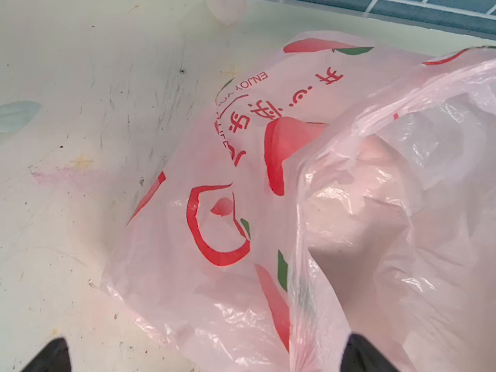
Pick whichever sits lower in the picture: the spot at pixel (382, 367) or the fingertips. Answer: The spot at pixel (382, 367)
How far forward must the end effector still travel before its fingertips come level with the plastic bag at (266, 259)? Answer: 8.2 cm
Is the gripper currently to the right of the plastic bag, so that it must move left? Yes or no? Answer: No
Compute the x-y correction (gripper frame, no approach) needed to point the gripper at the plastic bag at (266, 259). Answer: Right 3.6 cm, then down 4.6 cm
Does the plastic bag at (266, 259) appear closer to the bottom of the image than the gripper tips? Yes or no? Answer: No
